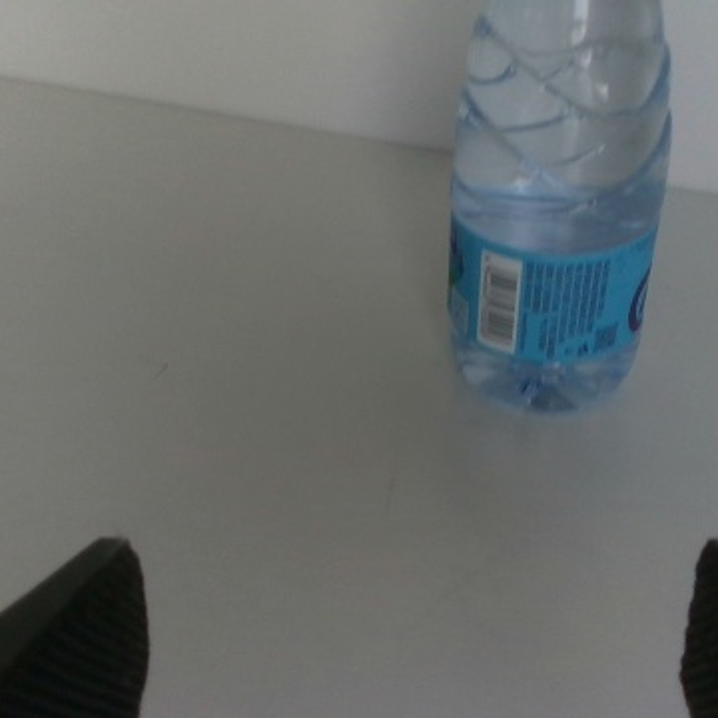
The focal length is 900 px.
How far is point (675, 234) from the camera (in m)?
0.42
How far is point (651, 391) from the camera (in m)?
0.32
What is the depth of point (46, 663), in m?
0.09
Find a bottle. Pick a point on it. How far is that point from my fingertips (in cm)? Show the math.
Where the fingertips would meet: at (415, 606), depth ≈ 11.9 cm
Bottle: at (561, 210), depth ≈ 27.5 cm
Ahead = object depth - fingertip depth = 27.5 - 11.9 = 15.6 cm
Right of the fingertips ≈ 5.4 cm
Down from the fingertips ≈ -7.9 cm
Straight-line distance = √(ahead² + right² + down²) = √(15.6² + 5.4² + (-7.9)²) = 18.3 cm
